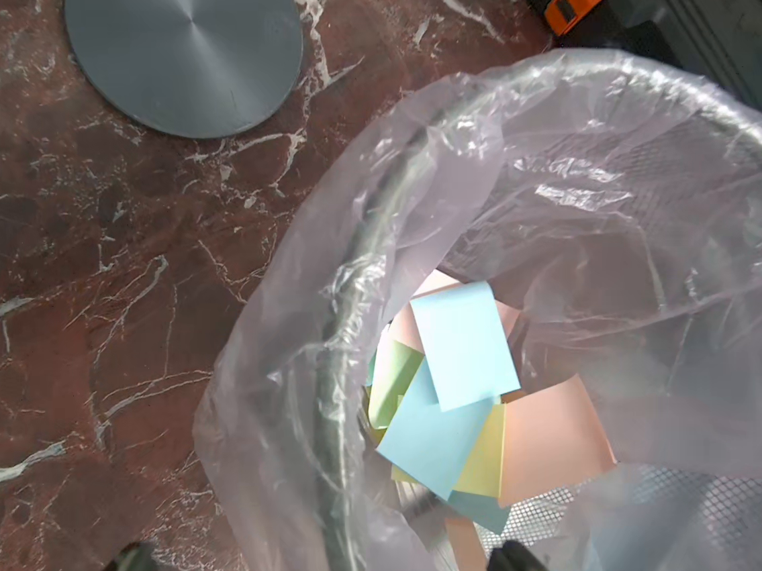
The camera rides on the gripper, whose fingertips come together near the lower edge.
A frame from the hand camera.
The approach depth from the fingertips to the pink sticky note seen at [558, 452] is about 5.5 inches.
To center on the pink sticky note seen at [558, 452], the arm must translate right.
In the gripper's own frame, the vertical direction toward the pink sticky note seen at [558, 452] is down.
